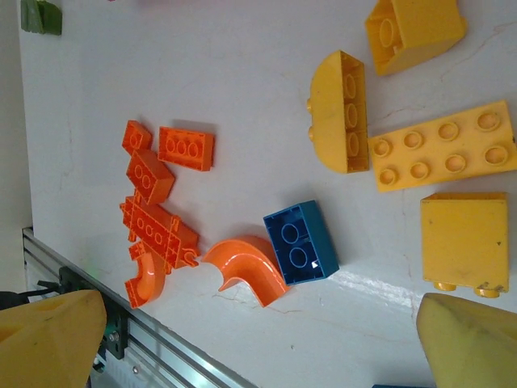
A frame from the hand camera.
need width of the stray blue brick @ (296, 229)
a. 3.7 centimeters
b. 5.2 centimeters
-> a.
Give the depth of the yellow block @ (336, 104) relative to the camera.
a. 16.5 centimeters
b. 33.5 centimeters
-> a.
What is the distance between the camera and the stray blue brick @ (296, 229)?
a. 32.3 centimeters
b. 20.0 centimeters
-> b.
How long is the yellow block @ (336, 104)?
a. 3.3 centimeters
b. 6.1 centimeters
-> b.
